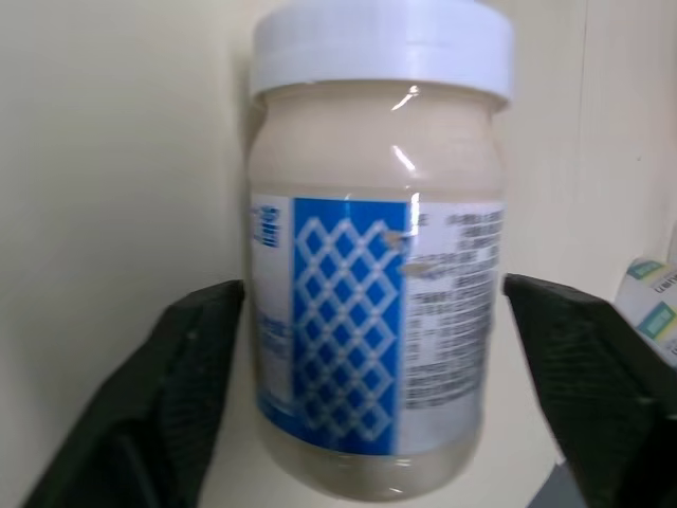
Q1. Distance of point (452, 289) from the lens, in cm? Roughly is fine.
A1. Looks like 8cm.

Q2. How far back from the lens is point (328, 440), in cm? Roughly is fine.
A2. Somewhere near 8cm.

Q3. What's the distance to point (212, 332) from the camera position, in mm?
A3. It's 73mm away.

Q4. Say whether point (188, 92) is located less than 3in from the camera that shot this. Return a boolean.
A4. False

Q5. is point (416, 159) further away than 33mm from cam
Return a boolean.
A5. True

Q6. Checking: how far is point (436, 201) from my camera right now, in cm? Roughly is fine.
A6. About 7cm from the camera.

